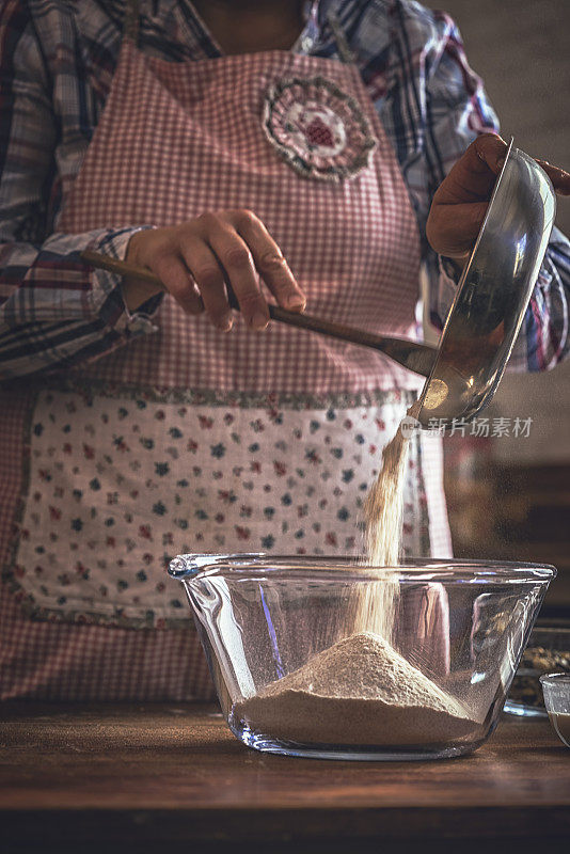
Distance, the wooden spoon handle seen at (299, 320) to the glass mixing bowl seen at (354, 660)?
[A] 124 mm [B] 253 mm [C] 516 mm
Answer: B
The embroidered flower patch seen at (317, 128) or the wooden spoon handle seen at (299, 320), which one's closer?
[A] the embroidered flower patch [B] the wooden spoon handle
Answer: B
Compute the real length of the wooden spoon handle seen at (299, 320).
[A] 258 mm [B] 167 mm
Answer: A
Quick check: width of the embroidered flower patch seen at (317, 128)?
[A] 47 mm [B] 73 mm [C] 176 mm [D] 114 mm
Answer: D
